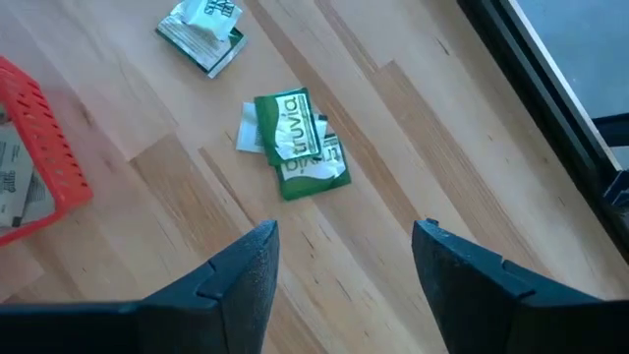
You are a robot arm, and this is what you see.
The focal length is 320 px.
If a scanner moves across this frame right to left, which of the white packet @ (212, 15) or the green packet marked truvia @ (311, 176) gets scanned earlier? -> The green packet marked truvia
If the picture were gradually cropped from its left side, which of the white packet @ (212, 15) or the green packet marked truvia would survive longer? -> The green packet marked truvia
